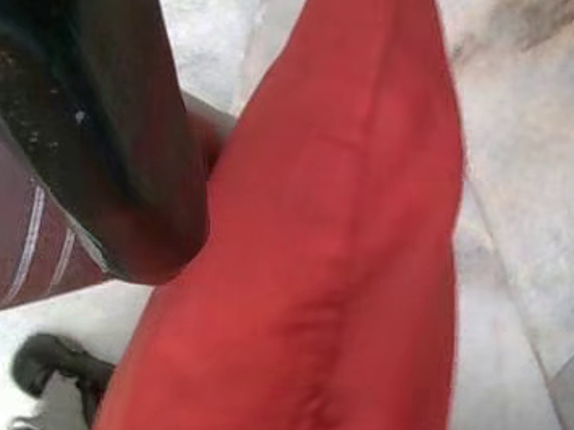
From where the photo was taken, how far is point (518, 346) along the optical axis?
0.701 metres

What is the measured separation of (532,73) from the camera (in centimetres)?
69.6

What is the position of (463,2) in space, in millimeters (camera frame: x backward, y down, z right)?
(-693, -232, 193)

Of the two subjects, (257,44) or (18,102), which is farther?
(257,44)

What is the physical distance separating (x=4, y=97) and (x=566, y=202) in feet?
2.379

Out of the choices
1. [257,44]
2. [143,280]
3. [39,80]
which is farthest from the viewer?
[257,44]

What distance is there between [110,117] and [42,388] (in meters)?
0.650

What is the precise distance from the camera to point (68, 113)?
0.208 feet

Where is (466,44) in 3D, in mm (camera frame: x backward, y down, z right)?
(-695, -187, 198)

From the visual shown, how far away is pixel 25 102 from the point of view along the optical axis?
62 millimetres

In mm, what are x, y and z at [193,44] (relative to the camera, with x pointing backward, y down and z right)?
(-682, -174, -94)

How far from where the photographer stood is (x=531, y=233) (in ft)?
2.294

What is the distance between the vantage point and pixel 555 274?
0.700m

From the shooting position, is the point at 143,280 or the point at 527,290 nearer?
the point at 143,280

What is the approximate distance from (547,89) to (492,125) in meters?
0.075

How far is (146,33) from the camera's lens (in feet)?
0.258

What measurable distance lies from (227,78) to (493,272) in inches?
14.18

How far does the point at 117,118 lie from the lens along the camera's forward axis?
68 millimetres

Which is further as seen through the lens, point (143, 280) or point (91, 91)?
point (143, 280)

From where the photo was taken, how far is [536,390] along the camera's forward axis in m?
0.702

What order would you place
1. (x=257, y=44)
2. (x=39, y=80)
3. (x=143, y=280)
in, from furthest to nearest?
1. (x=257, y=44)
2. (x=143, y=280)
3. (x=39, y=80)

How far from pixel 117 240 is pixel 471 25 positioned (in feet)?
2.244

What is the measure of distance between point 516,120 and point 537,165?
57 mm
